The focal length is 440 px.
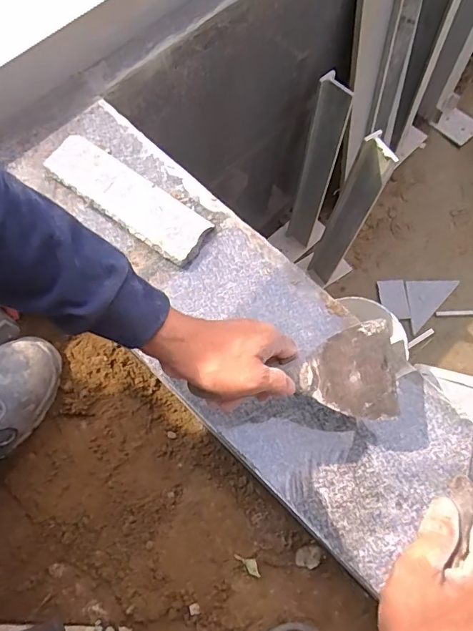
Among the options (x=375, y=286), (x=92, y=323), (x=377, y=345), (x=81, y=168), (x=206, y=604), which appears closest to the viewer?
(x=92, y=323)

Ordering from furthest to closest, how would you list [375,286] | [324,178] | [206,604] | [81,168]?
[375,286] > [324,178] > [81,168] > [206,604]

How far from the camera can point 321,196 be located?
148.2 centimetres

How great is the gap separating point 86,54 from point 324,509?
0.690m

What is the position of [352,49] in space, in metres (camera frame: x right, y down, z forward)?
(0.291, -0.666, 1.097)

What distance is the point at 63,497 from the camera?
0.571 meters

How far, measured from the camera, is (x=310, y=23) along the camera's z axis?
1018 mm

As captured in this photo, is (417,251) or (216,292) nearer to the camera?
(216,292)

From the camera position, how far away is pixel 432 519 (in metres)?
0.300

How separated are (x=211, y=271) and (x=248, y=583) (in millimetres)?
379

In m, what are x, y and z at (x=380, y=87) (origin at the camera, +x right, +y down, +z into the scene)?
(0.424, -0.671, 1.289)

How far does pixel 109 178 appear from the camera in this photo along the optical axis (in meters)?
0.578

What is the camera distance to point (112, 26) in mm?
637

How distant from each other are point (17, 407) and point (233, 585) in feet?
1.119

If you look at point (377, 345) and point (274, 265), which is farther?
point (274, 265)

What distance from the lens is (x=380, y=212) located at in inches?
71.53

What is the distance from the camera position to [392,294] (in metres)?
1.708

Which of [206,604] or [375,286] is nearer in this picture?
[206,604]

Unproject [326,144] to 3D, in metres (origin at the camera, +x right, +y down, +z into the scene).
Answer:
(0.260, -0.496, 1.268)

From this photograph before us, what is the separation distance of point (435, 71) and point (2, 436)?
178.3 cm

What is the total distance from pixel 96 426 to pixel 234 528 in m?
0.224

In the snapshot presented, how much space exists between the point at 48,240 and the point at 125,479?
39.9 centimetres

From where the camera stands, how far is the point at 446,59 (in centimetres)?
157.9
